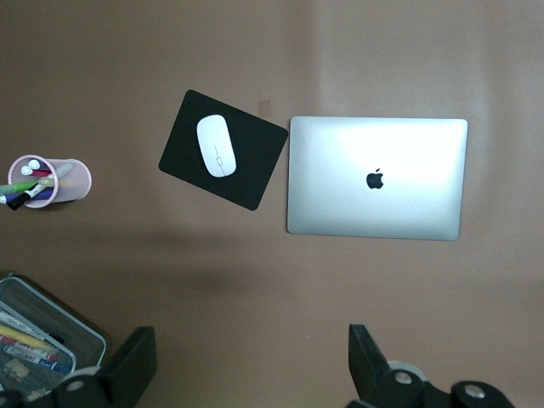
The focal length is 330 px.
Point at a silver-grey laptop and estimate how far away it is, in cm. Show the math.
Pixel: (382, 178)
Opposite edges: (289, 173), (462, 180)
Apparent size = √((462 − 289)² + (180 − 173)²) = 173 px
Physical size ≈ 30.0 cm
Depth = focal length × physical size / apparent size = 330 × 30.0 / 173 = 57.2 cm
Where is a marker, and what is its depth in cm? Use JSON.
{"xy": [18, 187], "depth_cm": 52.3}
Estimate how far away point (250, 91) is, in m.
0.593
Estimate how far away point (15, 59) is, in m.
0.633
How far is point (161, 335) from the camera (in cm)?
65.9
